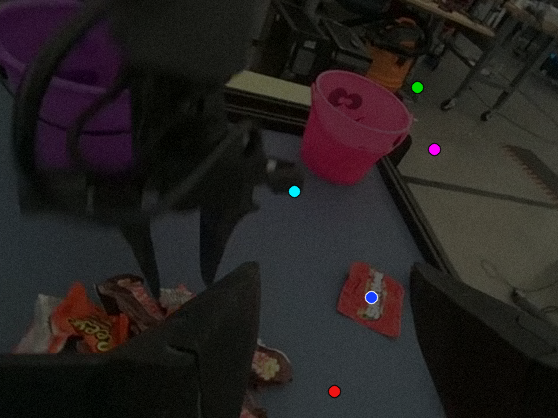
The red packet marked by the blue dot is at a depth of 42 centimeters.
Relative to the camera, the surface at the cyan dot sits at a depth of 29 centimeters.
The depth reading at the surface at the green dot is 367 centimeters.
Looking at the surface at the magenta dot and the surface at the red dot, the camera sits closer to the surface at the red dot.
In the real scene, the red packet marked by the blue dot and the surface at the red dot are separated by 12 centimeters, point to point.
